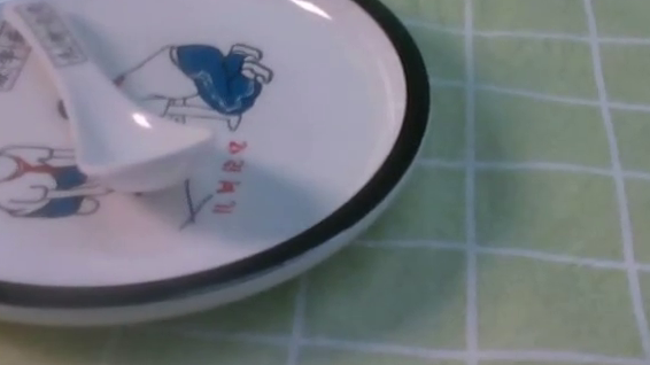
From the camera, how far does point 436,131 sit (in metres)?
0.34

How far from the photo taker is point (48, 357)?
10.72 inches

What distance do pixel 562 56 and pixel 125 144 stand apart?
0.16 m

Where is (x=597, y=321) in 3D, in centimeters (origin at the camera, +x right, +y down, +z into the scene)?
(7.5, 3.8, 28.0)

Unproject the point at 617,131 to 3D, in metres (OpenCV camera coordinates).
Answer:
(0.098, -0.017, 0.343)

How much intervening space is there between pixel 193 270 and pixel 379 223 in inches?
2.28

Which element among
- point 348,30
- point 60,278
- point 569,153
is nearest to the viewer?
point 60,278

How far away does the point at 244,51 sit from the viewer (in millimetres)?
365

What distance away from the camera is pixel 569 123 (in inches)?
13.61

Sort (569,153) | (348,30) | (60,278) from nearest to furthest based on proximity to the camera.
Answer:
(60,278) → (569,153) → (348,30)

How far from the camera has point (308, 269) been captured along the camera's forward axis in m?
0.29

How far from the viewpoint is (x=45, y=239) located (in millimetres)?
298

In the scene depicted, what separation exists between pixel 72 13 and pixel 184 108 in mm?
67

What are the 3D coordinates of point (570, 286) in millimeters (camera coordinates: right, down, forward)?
(69, 29, 290)

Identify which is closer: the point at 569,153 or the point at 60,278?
the point at 60,278

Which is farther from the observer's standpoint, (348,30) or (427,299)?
(348,30)

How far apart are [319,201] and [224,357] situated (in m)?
0.06

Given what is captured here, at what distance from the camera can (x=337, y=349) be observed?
27.4cm

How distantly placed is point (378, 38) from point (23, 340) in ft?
0.49

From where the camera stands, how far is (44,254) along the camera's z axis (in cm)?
29.3

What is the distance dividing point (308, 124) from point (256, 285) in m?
0.08

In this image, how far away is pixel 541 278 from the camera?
0.29 metres

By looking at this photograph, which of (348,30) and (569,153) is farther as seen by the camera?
(348,30)
